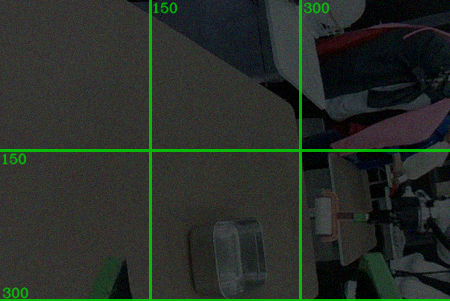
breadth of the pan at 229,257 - 129 millimetres.
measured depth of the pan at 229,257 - 672 millimetres.
